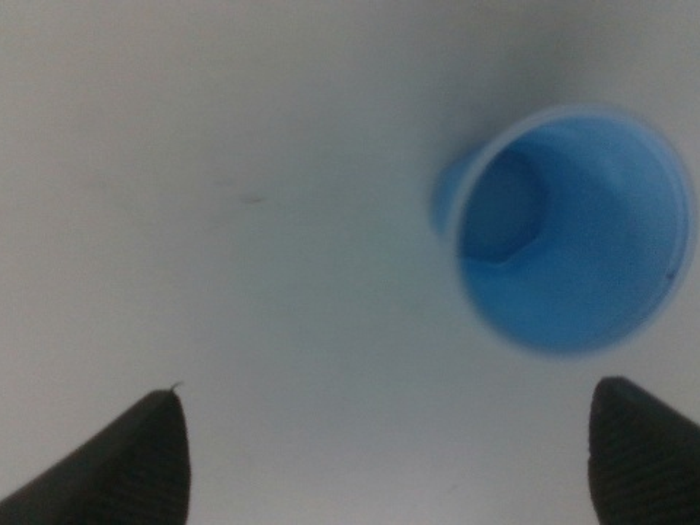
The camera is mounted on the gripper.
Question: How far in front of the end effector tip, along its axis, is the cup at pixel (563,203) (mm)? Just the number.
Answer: 134

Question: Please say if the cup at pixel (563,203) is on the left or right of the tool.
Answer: right

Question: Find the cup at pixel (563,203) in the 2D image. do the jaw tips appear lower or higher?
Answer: lower

